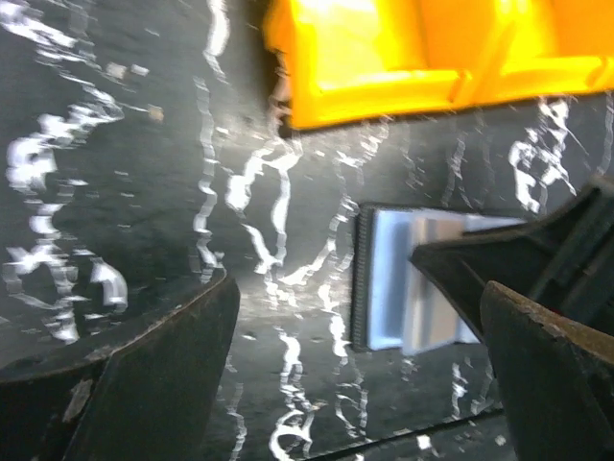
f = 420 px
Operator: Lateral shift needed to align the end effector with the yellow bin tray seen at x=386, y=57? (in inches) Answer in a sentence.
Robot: The off-center distance of the yellow bin tray seen at x=386, y=57 from the gripper centerline is 0.7 in to the right.
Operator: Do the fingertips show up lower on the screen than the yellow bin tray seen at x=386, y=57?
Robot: Yes.
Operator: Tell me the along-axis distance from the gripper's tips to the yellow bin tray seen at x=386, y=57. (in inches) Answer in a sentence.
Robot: Along the tool axis, the yellow bin tray seen at x=386, y=57 sits beyond the tool tip by 7.4 in.
